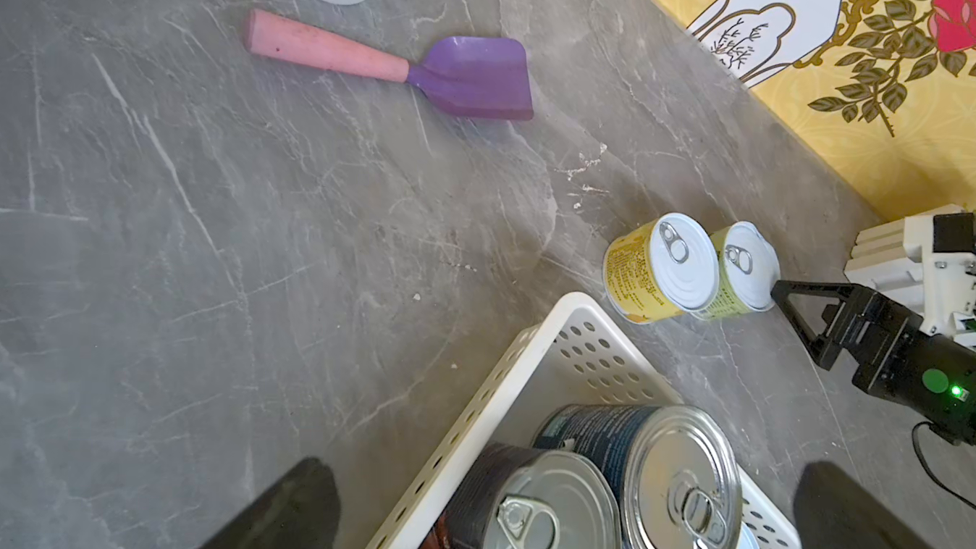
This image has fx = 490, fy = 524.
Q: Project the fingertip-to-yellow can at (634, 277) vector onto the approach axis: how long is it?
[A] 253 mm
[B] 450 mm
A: A
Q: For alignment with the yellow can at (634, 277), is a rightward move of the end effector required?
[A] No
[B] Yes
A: B
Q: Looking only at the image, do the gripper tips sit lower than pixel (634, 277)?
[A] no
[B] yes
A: B
